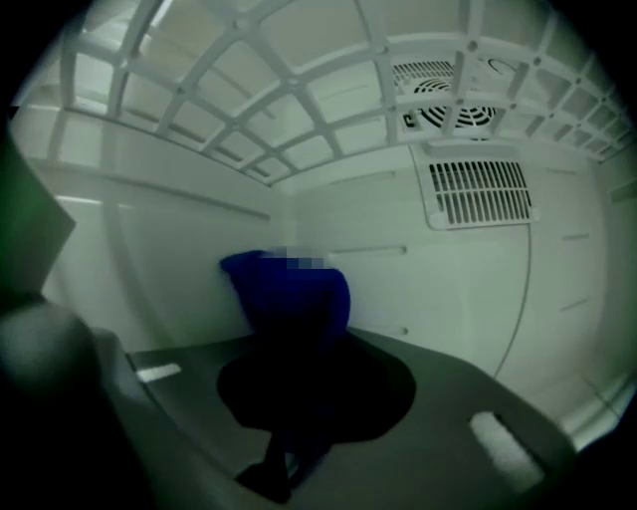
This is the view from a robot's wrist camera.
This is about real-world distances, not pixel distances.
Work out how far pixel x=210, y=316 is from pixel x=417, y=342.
approximately 0.141 metres
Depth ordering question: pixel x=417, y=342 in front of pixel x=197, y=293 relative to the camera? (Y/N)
N
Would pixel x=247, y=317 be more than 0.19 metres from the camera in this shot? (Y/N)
N
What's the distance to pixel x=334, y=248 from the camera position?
approximately 0.121 metres
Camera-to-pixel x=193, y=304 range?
approximately 0.065 metres
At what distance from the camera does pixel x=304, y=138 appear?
approximately 0.075 metres
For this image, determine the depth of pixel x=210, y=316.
approximately 0.073 metres
